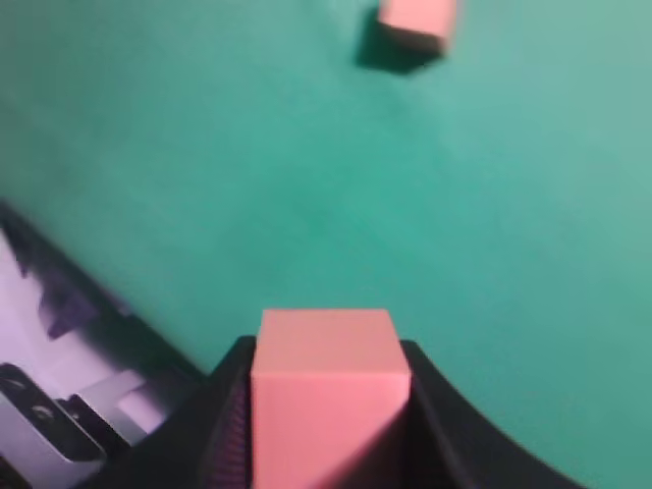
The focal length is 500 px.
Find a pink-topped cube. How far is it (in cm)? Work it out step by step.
Position in the image: (331, 371)
Edge pixels: (252, 399), (408, 399)
Size in the image = 408 - 252 = 156 px
Actual size: about 3.1 cm
Depth = focal length * actual size / size in the image = 500 * 3.1 / 156 = 9.9 cm
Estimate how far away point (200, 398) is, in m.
0.087
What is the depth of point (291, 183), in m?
0.293
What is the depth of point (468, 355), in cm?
26.5
